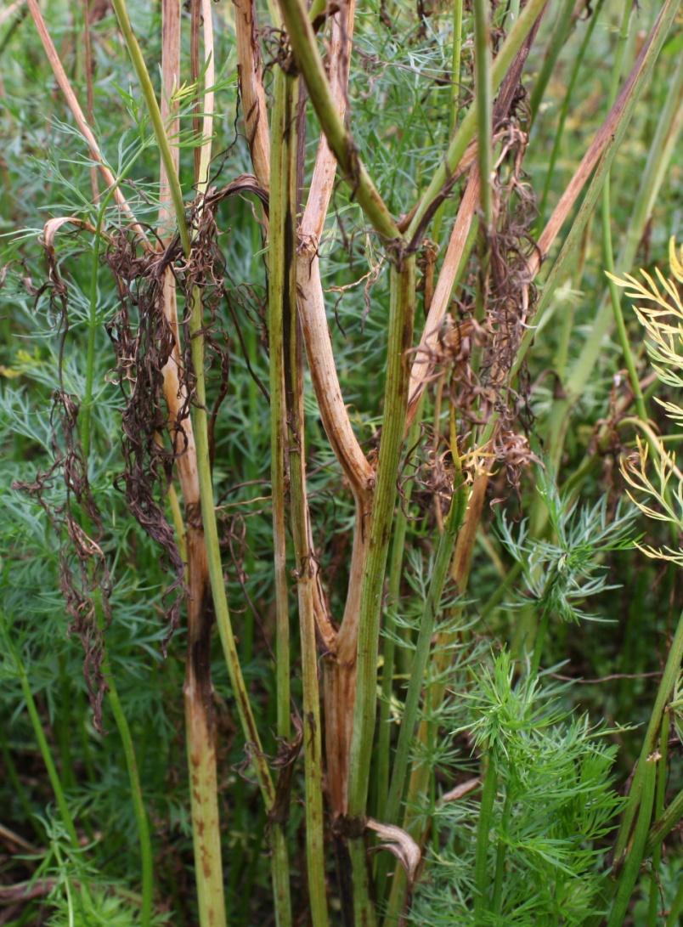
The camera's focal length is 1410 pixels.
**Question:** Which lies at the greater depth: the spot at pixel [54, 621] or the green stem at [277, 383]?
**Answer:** the spot at pixel [54, 621]

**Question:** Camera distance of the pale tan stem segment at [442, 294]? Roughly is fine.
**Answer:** about 61 cm

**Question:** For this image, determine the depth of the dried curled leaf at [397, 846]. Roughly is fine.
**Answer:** about 65 cm

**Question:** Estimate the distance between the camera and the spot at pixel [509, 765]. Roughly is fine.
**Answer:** about 61 cm

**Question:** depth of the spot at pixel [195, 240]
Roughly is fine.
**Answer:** about 60 cm

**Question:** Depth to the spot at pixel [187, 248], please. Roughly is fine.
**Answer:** about 60 cm

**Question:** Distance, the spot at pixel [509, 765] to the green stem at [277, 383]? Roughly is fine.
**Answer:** about 19 cm

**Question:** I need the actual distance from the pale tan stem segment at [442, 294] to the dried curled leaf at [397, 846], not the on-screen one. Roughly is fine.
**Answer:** about 25 cm

